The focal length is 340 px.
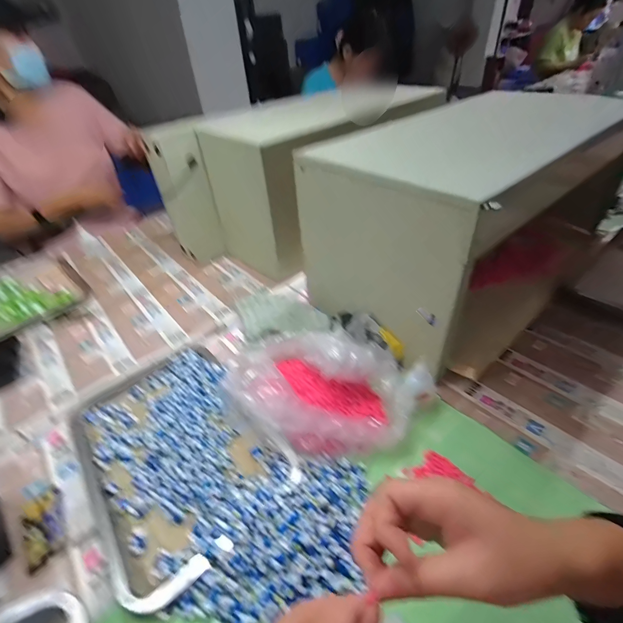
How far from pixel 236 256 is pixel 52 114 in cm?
74.1

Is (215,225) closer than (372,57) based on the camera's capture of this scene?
Yes

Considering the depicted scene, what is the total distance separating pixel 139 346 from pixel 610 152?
93.7 cm

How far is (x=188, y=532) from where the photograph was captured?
369 millimetres

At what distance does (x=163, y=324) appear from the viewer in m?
0.66

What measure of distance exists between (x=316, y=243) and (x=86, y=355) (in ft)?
1.50

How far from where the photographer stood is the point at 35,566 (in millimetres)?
358

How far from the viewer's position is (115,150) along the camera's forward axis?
114.5cm

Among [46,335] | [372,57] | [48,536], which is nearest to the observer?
[48,536]

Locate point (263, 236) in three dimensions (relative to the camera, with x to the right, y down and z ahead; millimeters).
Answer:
(-116, -183, 823)

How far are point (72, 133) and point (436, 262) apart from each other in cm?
118.4

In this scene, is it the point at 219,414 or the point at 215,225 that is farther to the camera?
the point at 215,225

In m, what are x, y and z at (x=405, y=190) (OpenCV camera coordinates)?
(0.107, -0.137, 0.386)

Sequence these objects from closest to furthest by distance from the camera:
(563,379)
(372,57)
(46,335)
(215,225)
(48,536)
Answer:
(48,536)
(563,379)
(46,335)
(215,225)
(372,57)

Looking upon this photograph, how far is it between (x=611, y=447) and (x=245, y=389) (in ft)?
1.46

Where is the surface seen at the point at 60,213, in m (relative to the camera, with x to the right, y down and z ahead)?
(-0.710, -0.277, 0.961)

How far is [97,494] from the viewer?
0.40m

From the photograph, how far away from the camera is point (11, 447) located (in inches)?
18.70

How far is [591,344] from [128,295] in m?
0.85

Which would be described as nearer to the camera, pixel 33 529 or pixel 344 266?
pixel 33 529

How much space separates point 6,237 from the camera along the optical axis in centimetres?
103.2

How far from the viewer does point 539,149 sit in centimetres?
82.9

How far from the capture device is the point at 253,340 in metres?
0.59
